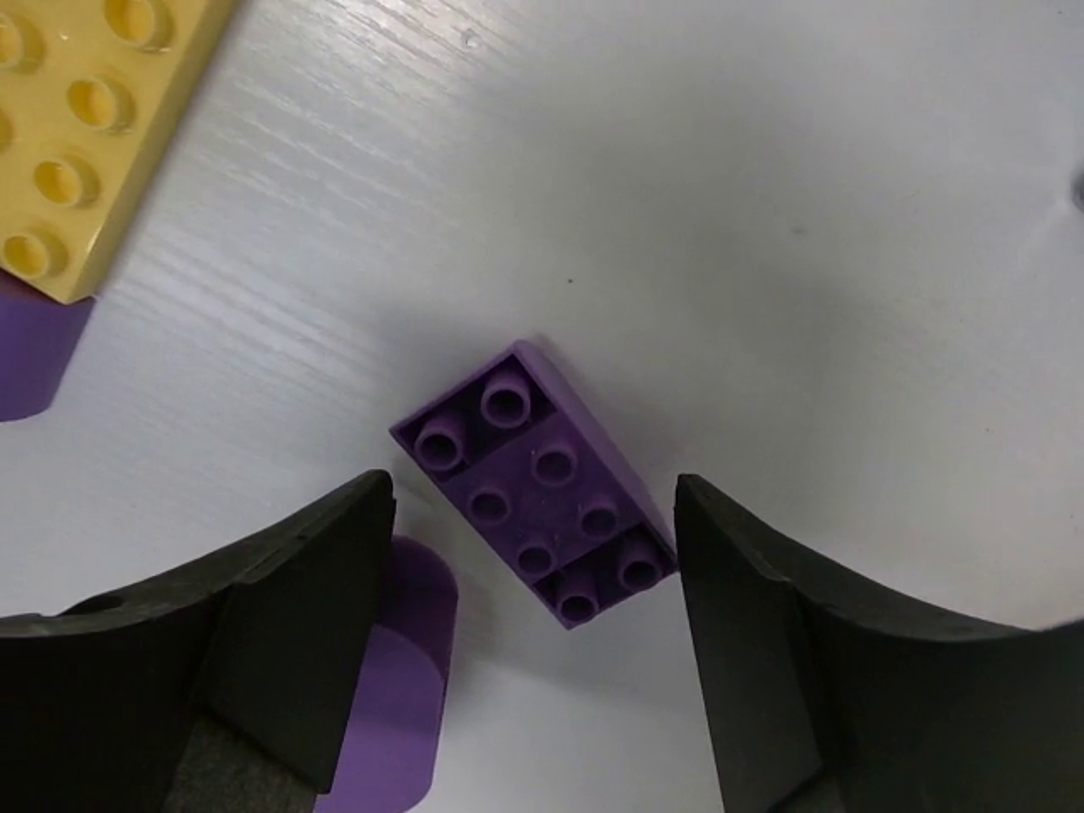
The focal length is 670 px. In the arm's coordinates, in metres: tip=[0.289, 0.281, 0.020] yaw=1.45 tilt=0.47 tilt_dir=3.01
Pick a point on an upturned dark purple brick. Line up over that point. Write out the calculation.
Upturned dark purple brick: pixel (534, 483)
Going straight down, the gripper lands at: (531, 487)
Gap right in the picture ~ 0.002 m
Gap up in the picture ~ 0.008 m
Picture right, in the arm's axes = (cos(yaw), sin(yaw)) = (cos(1.45), sin(1.45)) = (0.121, 0.993)
Picture up, in the arm's axes = (-sin(yaw), cos(yaw)) = (-0.993, 0.121)
Move = gap right * picture right + gap up * picture up = 0.002 * (0.121, 0.993) + 0.008 * (-0.993, 0.121) = (-0.008, 0.003) m
New position = tip + move = (0.289, 0.281) + (-0.008, 0.003) = (0.281, 0.284) m
Length of the move = sqrt((-0.008)**2 + 0.003**2) = 0.009 m
Already lined up (within 0.02 m)? 0.009 < 0.02, so yes
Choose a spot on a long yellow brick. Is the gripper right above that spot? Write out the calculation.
Long yellow brick: pixel (85, 138)
Going straight down, the gripper lands at: (531, 487)
Gap right in the picture ~ -0.077 m
Gap up in the picture ~ 0.073 m
Picture right, in the arm's axes = (cos(yaw), sin(yaw)) = (cos(1.45), sin(1.45)) = (0.121, 0.993)
Picture up, in the arm's axes = (-sin(yaw), cos(yaw)) = (-0.993, 0.121)
Move = gap right * picture right + gap up * picture up = -0.077 * (0.121, 0.993) + 0.073 * (-0.993, 0.121) = (-0.082, -0.068) m
New position = tip + move = (0.289, 0.281) + (-0.082, -0.068) = (0.207, 0.213) m
Length of the move = sqrt((-0.082)**2 + (-0.068)**2) = 0.107 m
Lined up (within 0.02 m)? 0.107 >= 0.02, so no
